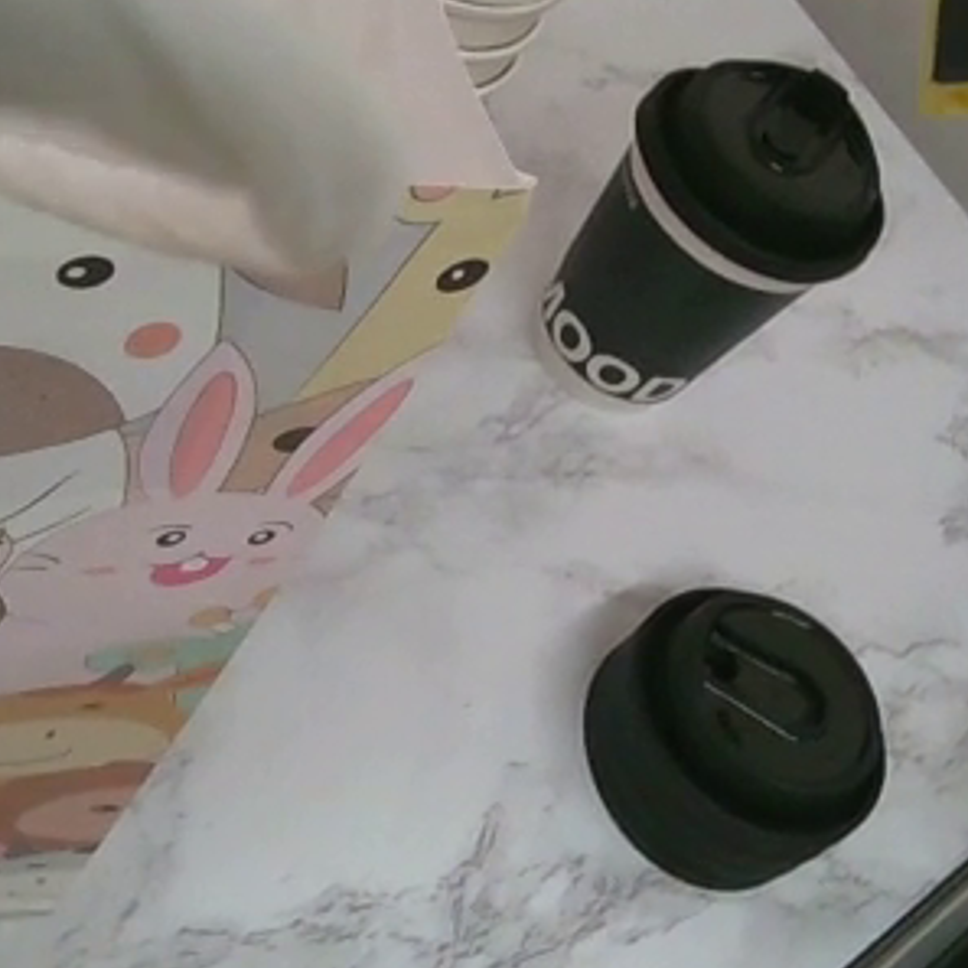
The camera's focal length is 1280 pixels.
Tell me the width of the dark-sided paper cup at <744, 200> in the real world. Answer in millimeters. ~74mm
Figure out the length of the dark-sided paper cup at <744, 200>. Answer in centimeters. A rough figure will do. ~13cm
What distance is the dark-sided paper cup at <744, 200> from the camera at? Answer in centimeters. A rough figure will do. ~40cm
